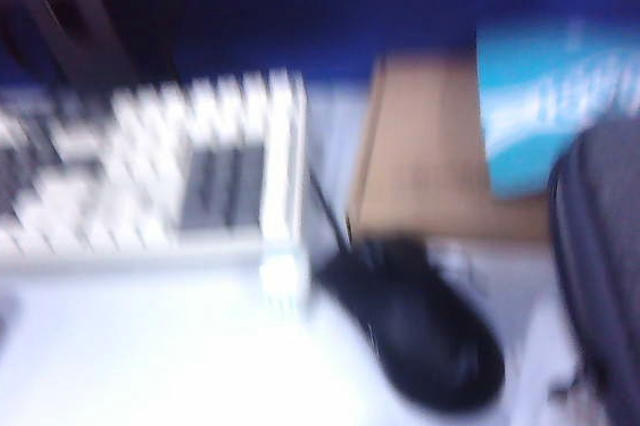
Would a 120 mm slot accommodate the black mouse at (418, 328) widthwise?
Yes.

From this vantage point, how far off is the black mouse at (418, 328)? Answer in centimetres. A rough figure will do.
27 cm.

